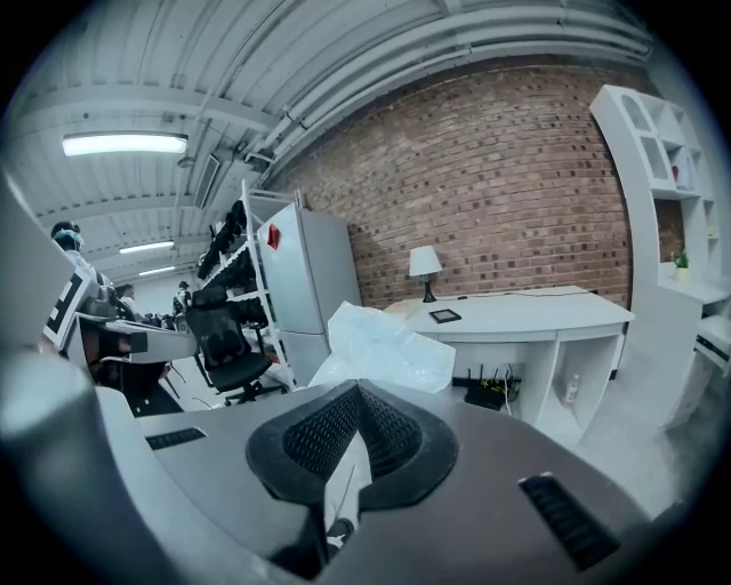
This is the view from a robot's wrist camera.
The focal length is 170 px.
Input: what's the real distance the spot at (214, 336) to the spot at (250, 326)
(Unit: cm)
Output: 37.9 centimeters
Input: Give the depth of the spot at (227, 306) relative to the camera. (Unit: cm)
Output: 145.1 centimeters
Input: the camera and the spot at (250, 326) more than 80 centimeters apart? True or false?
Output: true
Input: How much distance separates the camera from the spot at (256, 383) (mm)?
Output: 1519 millimeters
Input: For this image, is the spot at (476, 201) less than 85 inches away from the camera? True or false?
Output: true
